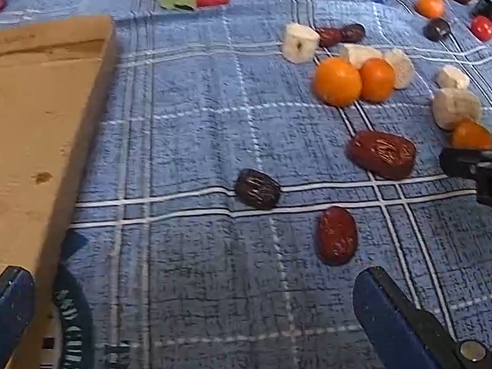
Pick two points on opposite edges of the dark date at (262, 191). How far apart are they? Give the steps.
True size ~ 2.6 cm
Endpoints: (237, 179), (278, 200)
Size in the image = sqrt((278 - 237)**2 + (200 - 179)**2) = 46 px
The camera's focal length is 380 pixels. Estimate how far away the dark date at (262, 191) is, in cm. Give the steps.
Depth = focal length * true size / size in the image = 380 * 2.6 / 46 = 21.5 cm
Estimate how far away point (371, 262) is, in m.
0.180
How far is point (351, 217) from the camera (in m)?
0.187
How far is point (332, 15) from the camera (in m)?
0.336
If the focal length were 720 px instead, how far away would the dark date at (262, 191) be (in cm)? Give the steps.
Depth = focal length * true size / size in the image = 720 * 2.6 / 46 = 40.7 cm
